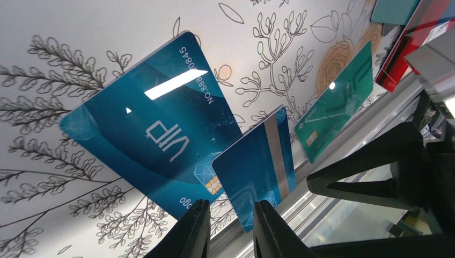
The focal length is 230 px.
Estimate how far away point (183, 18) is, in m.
0.08
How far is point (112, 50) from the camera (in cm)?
7.2
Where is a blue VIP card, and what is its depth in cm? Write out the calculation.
Position in the image: (155, 126)
Endpoints: (118, 173), (223, 97)
Size in the image = √((223 - 118)² + (173 - 97)²) = 130 px
True size ≈ 5.3 cm
Distance from the camera = focal length × true size / size in the image = 230 × 5.3 / 130 = 9.4 cm
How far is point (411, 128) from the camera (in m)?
0.14
